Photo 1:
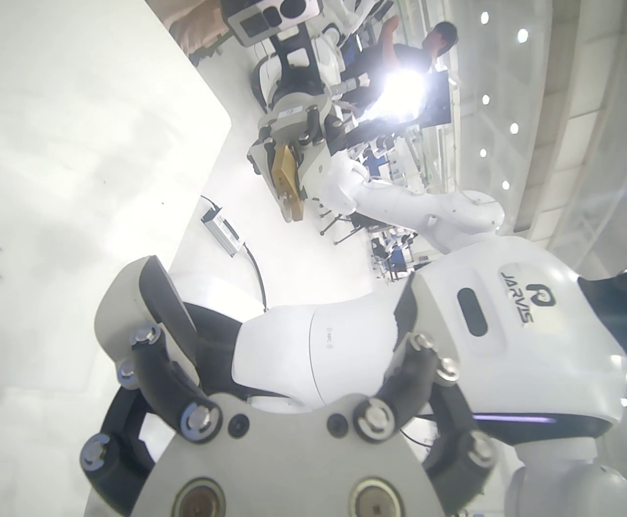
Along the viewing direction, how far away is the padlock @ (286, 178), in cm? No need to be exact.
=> ~15 cm
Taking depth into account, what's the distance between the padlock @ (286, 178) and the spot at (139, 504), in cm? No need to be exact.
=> ~15 cm
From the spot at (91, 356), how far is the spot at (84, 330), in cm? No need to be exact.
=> ~3 cm
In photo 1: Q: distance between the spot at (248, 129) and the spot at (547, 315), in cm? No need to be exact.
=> ~223 cm
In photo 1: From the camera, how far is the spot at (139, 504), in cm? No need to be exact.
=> ~4 cm
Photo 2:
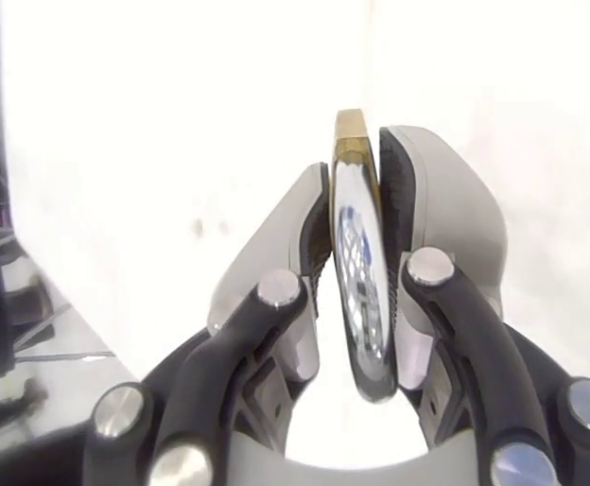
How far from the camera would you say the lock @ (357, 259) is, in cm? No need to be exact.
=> ~10 cm
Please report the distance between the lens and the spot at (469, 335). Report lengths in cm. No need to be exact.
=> ~7 cm
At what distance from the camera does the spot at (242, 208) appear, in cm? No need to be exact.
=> ~24 cm
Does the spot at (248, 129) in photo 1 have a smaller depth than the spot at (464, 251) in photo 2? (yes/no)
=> no
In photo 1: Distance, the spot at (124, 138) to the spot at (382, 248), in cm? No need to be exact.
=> ~512 cm
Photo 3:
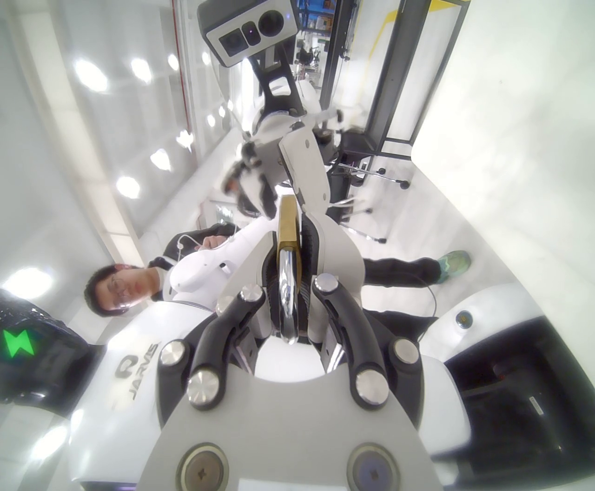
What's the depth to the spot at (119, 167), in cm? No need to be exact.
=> ~328 cm
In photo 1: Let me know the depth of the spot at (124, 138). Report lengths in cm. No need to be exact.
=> ~35 cm
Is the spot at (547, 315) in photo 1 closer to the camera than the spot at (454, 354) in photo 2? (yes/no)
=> no
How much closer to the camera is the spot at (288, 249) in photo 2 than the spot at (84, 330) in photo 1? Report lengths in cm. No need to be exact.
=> 16 cm
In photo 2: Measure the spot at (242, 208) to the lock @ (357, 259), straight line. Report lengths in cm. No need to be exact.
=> ~15 cm
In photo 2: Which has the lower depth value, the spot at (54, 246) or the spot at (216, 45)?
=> the spot at (216, 45)
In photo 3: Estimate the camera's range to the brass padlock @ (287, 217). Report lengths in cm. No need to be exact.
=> ~12 cm
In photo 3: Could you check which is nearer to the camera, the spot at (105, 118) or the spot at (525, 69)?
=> the spot at (525, 69)
